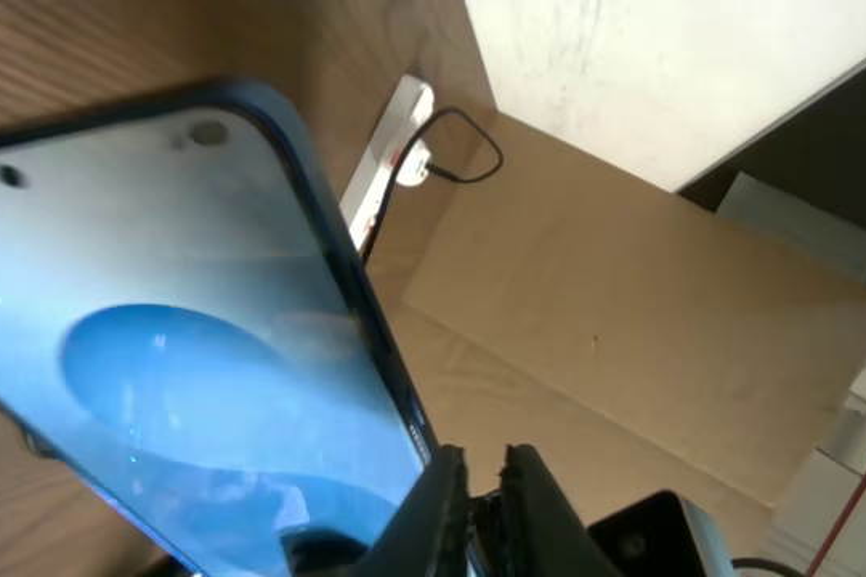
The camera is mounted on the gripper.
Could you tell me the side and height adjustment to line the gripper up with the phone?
left 49 mm / up 26 mm

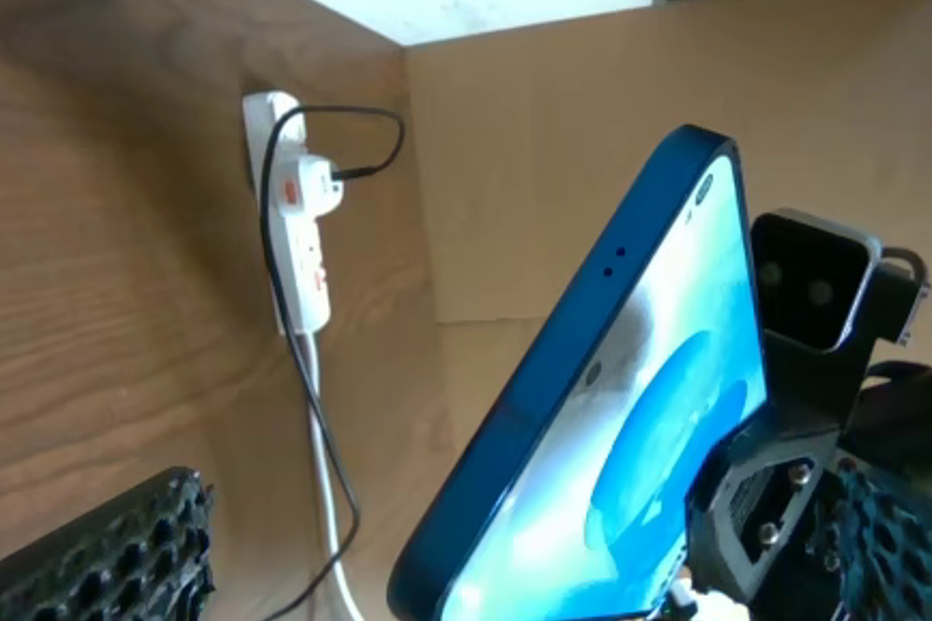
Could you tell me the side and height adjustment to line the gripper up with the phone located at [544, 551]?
right 5 mm / down 9 mm

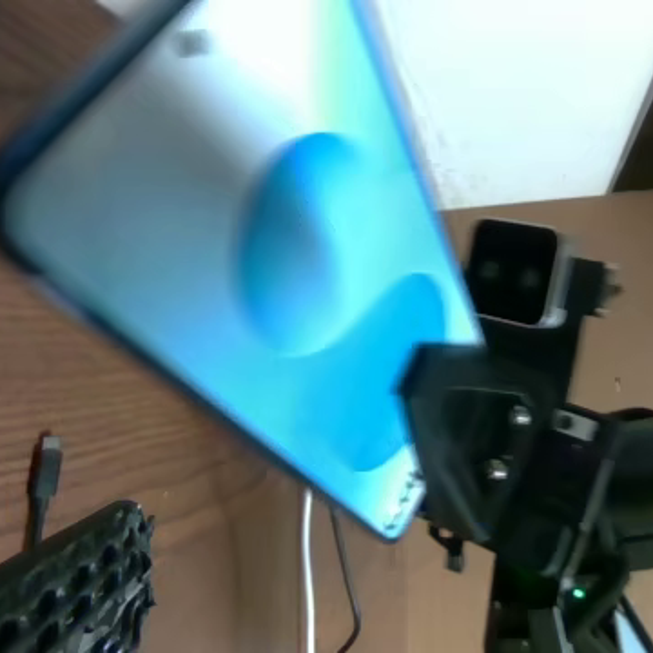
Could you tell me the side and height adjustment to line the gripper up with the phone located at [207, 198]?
left 31 mm / up 51 mm

